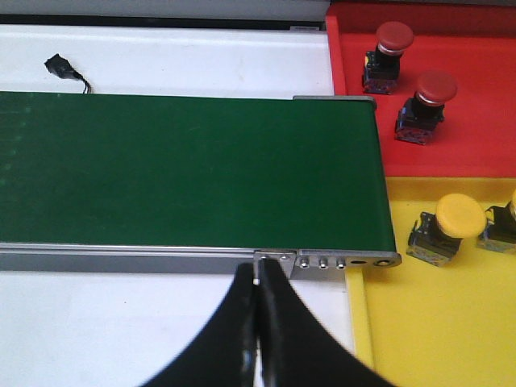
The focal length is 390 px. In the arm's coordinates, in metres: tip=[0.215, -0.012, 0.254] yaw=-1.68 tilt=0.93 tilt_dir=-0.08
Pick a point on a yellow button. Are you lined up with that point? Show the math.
Yellow button: pixel (461, 218)
Where the gripper would land if lowered vertically: (275, 386)
Offset right in the image ≈ 0.150 m
Offset up in the image ≈ 0.104 m
Image right, in the arm's axes = (cos(yaw), sin(yaw)) = (cos(-1.68), sin(-1.68)) = (-0.109, -0.994)
Image up, in the arm's axes = (-sin(yaw), cos(yaw)) = (0.994, -0.109)
Move = offset right · image right + offset up · image up = 0.150 · (-0.109, -0.994) + 0.104 · (0.994, -0.109) = (0.087, -0.160) m
Goal = tip + move = (0.215, -0.012) + (0.087, -0.160) = (0.302, -0.172) m
Length of the move = √(0.087² + (-0.160)²) = 0.182 m
Lined up (within 0.02 m)? 0.182 ≥ 0.02, so no
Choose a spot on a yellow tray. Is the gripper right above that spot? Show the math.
Yellow tray: pixel (432, 326)
Where the gripper would land if lowered vertically: (275, 386)
Offset right in the image ≈ 0.135 m
Offset up in the image ≈ 0.042 m
Image right, in the arm's axes = (cos(yaw), sin(yaw)) = (cos(-1.68), sin(-1.68)) = (-0.109, -0.994)
Image up, in the arm's axes = (-sin(yaw), cos(yaw)) = (0.994, -0.109)
Move = offset right · image right + offset up · image up = 0.135 · (-0.109, -0.994) + 0.042 · (0.994, -0.109) = (0.027, -0.139) m
Goal = tip + move = (0.215, -0.012) + (0.027, -0.139) = (0.242, -0.151) m
Length of the move = √(0.027² + (-0.139)²) = 0.142 m
Lined up (within 0.02 m)? 0.142 ≥ 0.02, so no
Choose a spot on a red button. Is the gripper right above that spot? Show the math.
Red button: pixel (395, 35)
Where the gripper would land if lowered vertically: (275, 386)
Offset right in the image ≈ 0.137 m
Offset up in the image ≈ 0.307 m
Image right, in the arm's axes = (cos(yaw), sin(yaw)) = (cos(-1.68), sin(-1.68)) = (-0.109, -0.994)
Image up, in the arm's axes = (-sin(yaw), cos(yaw)) = (0.994, -0.109)
Move = offset right · image right + offset up · image up = 0.137 · (-0.109, -0.994) + 0.307 · (0.994, -0.109) = (0.290, -0.170) m
Goal = tip + move = (0.215, -0.012) + (0.290, -0.170) = (0.505, -0.182) m
Length of the move = √(0.290² + (-0.170)²) = 0.336 m
Lined up (within 0.02 m)? 0.336 ≥ 0.02, so no
